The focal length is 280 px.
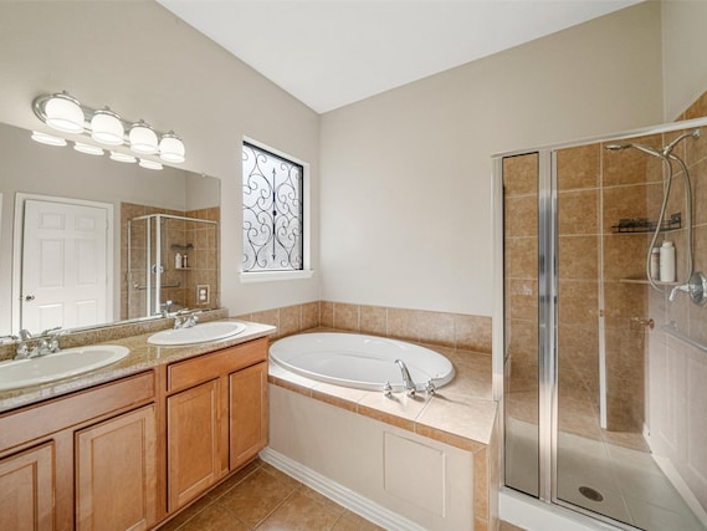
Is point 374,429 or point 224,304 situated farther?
point 224,304

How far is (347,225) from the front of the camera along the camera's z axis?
9.03ft

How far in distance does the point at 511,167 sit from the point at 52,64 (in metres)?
2.31

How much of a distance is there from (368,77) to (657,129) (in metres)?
1.90

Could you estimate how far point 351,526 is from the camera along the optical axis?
137 cm

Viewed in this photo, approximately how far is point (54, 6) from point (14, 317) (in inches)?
57.1

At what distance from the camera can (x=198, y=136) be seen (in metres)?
1.85

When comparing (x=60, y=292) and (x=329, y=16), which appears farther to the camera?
(x=329, y=16)

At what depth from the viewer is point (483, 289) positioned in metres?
2.13

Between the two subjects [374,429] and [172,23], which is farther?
[172,23]

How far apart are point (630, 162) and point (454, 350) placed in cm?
154

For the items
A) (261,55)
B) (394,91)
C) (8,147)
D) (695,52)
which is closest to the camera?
(8,147)

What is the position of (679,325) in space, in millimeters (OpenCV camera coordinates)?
(1565, 289, 1404)

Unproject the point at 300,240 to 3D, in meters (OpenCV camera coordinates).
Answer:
(-0.57, -0.26, 2.89)

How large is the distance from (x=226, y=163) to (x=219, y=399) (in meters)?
1.59

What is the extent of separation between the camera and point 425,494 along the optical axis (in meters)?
1.28

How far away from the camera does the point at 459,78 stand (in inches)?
87.4

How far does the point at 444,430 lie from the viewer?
1.23m

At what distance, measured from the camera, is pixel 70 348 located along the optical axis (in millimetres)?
1255

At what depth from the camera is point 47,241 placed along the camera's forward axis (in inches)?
48.6

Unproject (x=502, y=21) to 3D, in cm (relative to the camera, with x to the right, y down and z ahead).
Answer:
(95, -156, 182)

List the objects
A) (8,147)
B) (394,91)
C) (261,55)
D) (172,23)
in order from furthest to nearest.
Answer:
(394,91)
(261,55)
(172,23)
(8,147)

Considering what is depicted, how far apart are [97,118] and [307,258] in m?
1.84
